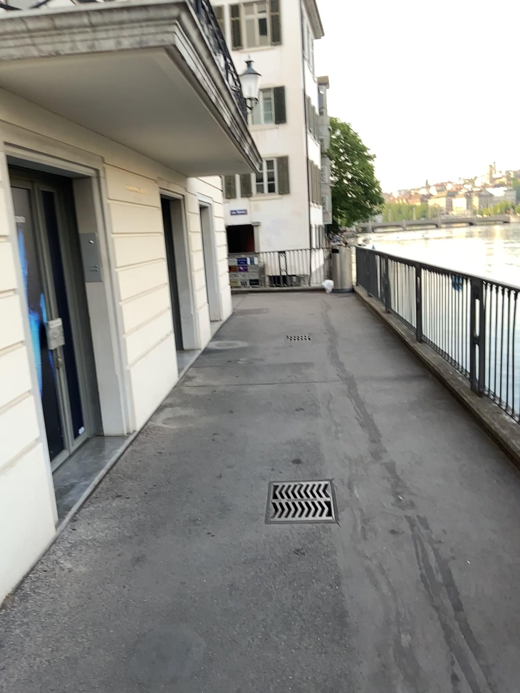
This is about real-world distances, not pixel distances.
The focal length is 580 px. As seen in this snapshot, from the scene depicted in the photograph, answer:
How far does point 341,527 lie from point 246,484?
829 mm

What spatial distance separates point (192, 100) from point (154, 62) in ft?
2.44

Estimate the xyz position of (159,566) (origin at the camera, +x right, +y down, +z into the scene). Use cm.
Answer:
(-51, 111, 290)

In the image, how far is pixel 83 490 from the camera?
3.78m

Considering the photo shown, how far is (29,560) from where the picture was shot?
9.57 ft

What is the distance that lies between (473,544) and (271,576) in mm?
1044

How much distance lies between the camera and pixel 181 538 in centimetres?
315

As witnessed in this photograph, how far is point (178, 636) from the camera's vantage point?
93.7 inches

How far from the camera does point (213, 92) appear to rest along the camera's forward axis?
3.58 metres

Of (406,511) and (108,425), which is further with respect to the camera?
(108,425)

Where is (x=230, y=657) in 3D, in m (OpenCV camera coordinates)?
(-0.12, 1.22, 2.25)

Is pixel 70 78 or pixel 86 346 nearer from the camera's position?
pixel 70 78

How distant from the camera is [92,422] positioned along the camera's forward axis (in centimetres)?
470

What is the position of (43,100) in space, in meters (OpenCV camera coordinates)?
(-1.22, -1.37, 3.24)

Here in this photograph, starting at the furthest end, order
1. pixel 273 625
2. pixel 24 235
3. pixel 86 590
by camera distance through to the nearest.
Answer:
pixel 24 235 > pixel 86 590 > pixel 273 625

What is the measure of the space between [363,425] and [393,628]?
2456 millimetres

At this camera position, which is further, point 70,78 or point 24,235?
point 24,235

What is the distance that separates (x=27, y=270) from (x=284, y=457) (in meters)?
2.17

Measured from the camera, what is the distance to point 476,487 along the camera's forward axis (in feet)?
11.6

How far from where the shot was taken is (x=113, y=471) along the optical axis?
4102 mm

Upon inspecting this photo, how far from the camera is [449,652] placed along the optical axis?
2.21 meters

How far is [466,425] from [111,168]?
3485 millimetres

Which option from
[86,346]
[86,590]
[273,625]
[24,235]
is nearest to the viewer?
[273,625]
